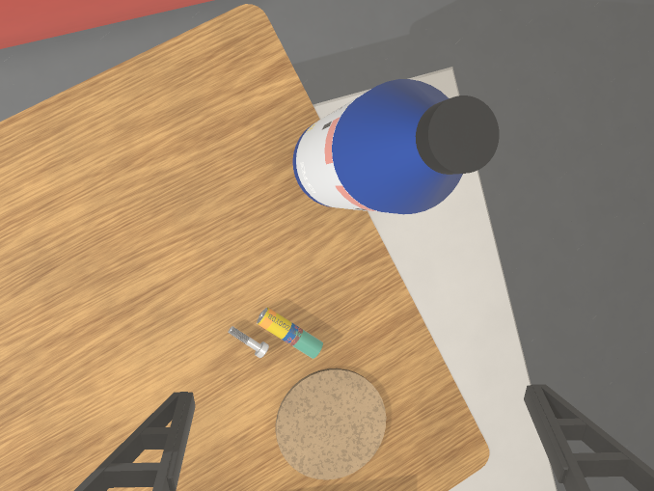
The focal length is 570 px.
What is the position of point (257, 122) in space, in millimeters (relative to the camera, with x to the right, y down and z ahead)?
(-50, -88, 405)

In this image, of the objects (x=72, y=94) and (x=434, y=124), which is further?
(x=72, y=94)

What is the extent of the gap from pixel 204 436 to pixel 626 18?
120.8 cm

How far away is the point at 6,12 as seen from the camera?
78.8cm

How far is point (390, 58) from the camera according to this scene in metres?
1.074

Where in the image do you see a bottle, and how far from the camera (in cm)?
(395,149), 24.7 cm

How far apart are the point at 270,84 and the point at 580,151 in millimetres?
965

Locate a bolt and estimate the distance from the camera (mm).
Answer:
[250,341], 410 mm

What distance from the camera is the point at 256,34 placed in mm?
400

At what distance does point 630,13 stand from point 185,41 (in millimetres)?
1127

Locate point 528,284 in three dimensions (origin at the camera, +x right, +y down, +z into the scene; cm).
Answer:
(41.7, 8.0, 118.2)

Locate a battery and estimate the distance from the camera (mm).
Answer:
[289, 333], 410 mm

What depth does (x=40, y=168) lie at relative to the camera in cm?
37.6

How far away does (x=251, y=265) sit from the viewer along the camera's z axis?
1.356 ft

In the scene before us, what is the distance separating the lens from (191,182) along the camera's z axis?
0.399 m

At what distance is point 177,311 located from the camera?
0.405 metres

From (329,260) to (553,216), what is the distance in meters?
0.891

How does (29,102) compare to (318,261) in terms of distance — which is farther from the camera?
(29,102)

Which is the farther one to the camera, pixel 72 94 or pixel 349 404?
pixel 349 404

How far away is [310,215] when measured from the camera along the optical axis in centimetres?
42.0

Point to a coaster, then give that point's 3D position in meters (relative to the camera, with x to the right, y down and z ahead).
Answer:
[330, 423], at (0.003, 0.136, 0.434)
